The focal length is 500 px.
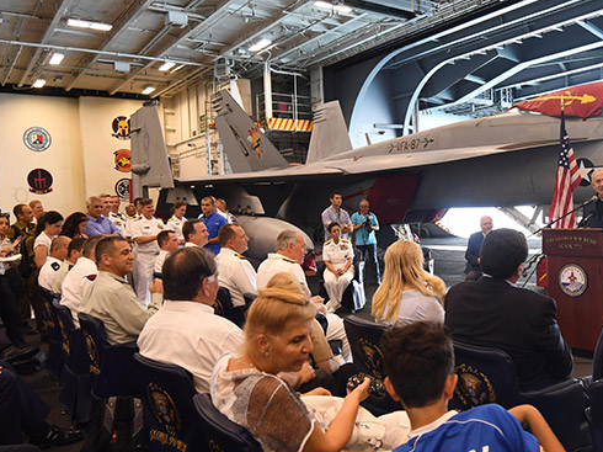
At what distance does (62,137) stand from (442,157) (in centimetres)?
1661

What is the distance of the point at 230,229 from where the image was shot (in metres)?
4.08

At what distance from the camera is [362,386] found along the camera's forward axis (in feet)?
5.28

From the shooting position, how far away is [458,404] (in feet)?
7.43

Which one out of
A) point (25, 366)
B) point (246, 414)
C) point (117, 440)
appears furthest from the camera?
point (25, 366)

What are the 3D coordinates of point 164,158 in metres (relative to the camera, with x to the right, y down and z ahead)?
(-2.98, -1.48, 10.66)

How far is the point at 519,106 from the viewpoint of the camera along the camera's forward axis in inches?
264

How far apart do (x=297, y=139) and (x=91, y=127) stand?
845 cm

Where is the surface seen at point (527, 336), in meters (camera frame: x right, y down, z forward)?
(0.91, 0.44, 2.08)

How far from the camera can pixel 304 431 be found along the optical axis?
1.43 m

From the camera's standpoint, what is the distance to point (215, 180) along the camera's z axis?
1094 cm

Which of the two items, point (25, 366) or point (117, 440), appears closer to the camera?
point (117, 440)

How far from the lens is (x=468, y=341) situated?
7.28 feet

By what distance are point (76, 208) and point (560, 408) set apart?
19.8 m

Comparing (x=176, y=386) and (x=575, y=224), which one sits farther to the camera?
(x=575, y=224)

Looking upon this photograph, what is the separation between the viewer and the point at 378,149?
965cm

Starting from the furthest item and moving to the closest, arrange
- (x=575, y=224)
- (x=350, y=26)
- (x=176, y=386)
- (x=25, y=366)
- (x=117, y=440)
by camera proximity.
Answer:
(x=350, y=26) > (x=575, y=224) > (x=25, y=366) > (x=117, y=440) > (x=176, y=386)

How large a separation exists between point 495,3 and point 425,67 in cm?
458

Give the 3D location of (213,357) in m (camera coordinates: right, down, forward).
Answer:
(-0.37, 0.55, 2.11)

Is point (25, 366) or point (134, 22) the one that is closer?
point (25, 366)

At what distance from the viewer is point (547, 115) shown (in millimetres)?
6553

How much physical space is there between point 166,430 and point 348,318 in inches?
38.6

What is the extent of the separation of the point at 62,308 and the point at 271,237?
176 inches
